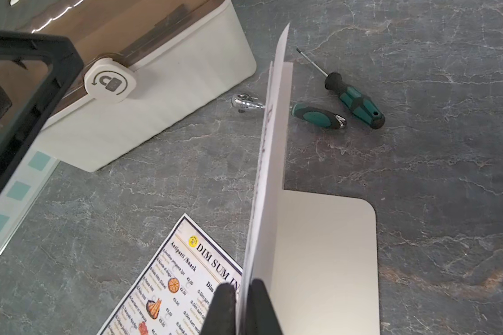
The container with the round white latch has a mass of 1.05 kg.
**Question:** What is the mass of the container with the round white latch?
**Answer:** 1.05 kg

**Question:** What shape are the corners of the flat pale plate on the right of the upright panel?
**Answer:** The corners of the flat pale plate are rounded.

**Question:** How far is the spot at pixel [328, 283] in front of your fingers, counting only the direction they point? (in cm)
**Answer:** 14.0cm

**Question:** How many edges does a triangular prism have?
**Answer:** A triangular prism has nine edges.

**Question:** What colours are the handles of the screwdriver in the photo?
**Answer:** The screwdriver's handle is green and black.

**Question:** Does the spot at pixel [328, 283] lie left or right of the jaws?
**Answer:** Right

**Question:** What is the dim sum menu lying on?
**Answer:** The grey stone-patterned surface

